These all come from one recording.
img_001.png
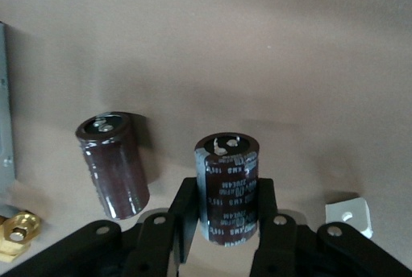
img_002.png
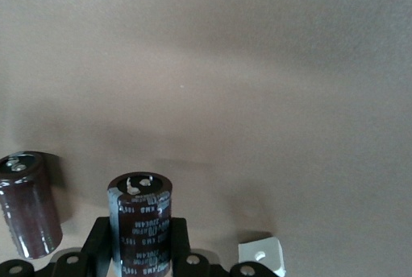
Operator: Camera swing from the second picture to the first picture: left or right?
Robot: left
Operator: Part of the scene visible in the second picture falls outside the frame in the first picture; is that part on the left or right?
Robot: right
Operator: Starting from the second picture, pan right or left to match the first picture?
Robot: left
